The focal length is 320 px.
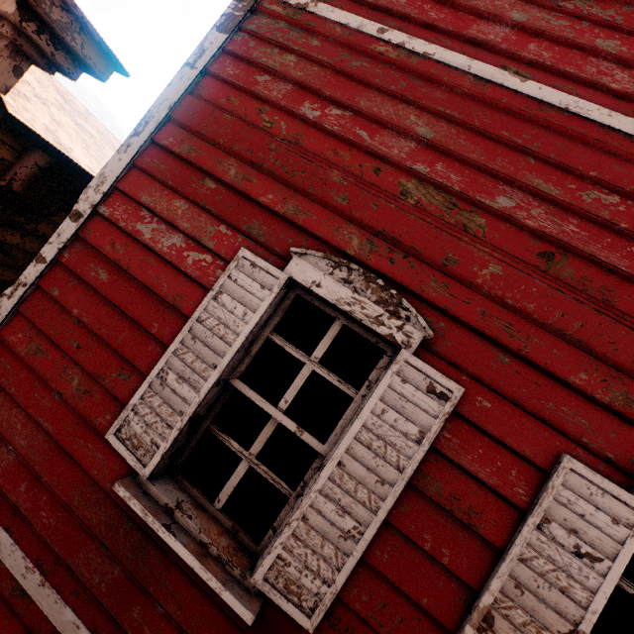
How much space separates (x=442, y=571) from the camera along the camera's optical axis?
1515mm

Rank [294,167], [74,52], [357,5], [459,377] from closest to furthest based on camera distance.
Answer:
[459,377] < [294,167] < [357,5] < [74,52]

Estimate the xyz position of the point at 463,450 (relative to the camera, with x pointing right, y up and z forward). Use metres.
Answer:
(0.73, -0.67, 1.59)

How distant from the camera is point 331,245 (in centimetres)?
192

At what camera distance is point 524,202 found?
1800 millimetres

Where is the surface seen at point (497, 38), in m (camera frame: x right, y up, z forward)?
(1.16, 1.79, 2.04)

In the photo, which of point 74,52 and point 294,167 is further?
point 74,52

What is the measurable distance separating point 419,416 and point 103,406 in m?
1.85

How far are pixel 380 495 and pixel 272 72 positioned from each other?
9.10 feet

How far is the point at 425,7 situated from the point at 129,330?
9.65 feet

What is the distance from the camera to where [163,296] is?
2010mm

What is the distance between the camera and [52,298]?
2.15 m

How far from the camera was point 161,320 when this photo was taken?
6.53ft

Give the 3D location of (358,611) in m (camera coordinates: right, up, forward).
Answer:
(0.20, -1.41, 1.52)

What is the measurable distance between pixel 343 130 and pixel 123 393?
216 centimetres

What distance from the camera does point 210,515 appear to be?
5.82 ft

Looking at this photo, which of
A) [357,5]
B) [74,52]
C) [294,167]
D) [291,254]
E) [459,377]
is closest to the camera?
[459,377]

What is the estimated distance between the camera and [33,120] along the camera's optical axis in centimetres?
287

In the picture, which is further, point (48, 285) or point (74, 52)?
point (74, 52)

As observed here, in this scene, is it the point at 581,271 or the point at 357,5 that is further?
the point at 357,5

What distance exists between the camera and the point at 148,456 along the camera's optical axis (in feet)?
5.79

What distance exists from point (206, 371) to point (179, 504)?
719 mm

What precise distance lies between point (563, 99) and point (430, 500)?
239cm
